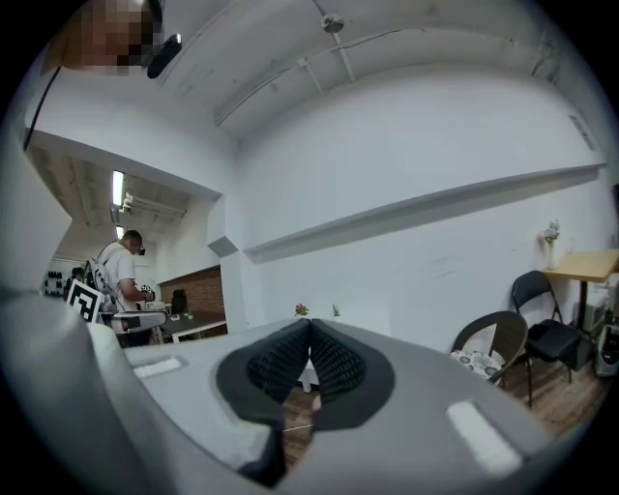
Relative to the camera, the spot at pixel [180, 311] sits at a depth of 2.53 metres.
The picture puts the spot at pixel [243, 281] at a depth of 1.40 metres.
Along the camera's viewing axis, the spot at pixel [282, 295] is 1.38 metres out.
Relative to the camera, the spot at pixel [189, 305] is deeper than the spot at pixel [224, 299] by 1.02 metres.
Looking at the spot at pixel [239, 239] and the spot at pixel [358, 142], what sits nearer the lens is the spot at pixel [358, 142].
